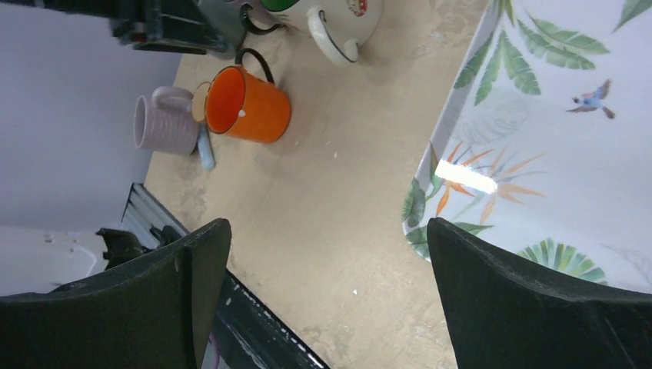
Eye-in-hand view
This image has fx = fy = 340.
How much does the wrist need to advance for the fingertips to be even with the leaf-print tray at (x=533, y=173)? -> 105 mm
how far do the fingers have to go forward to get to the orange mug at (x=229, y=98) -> 317 mm
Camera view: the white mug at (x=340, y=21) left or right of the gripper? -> right
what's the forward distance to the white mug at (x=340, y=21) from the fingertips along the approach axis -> 289 mm
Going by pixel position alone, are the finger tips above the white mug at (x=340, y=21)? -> no
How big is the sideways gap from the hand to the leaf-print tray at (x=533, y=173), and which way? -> 172 mm right
